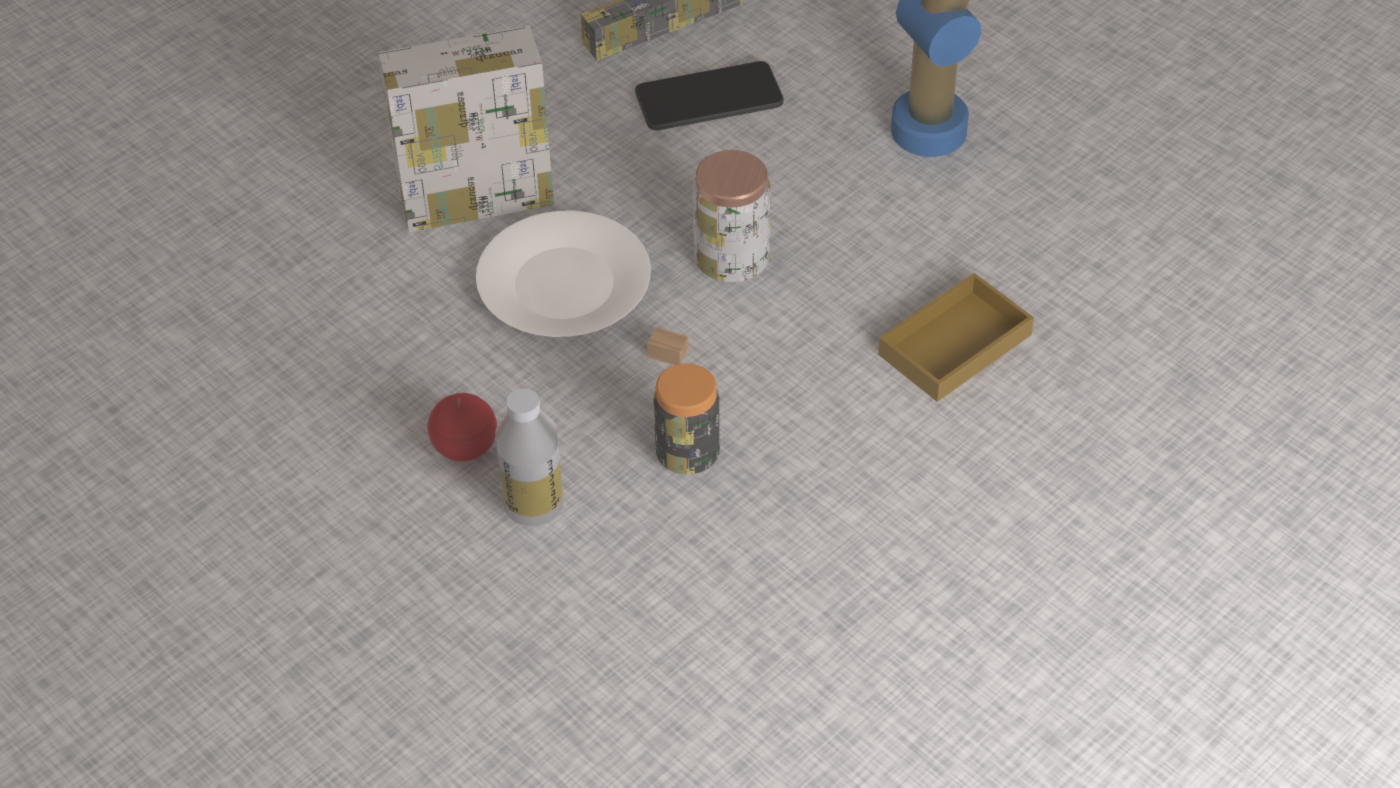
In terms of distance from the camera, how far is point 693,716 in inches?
79.69

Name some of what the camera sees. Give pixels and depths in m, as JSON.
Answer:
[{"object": "bottle", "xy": [529, 461], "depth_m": 2.092}, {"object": "jar", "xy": [687, 419], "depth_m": 2.140}]

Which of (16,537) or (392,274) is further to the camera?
(392,274)

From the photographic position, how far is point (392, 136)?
92.92 inches

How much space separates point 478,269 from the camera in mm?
2363

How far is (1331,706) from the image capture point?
202.4 cm

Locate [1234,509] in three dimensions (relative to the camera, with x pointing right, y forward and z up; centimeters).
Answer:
(51.3, 217.0, -11.1)

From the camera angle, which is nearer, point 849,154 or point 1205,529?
point 1205,529

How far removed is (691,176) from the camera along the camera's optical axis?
2480 millimetres

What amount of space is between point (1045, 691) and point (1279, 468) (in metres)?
0.360

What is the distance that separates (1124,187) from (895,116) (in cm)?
26.1

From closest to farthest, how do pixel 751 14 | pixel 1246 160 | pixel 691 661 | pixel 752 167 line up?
pixel 691 661 < pixel 752 167 < pixel 1246 160 < pixel 751 14

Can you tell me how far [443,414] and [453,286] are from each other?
0.769 feet

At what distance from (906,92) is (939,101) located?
71 millimetres

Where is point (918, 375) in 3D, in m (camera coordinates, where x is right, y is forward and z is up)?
(0.219, 2.264, 0.019)

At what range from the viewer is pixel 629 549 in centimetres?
214.7

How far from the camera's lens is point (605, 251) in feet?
7.860

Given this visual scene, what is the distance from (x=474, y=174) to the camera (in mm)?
2389
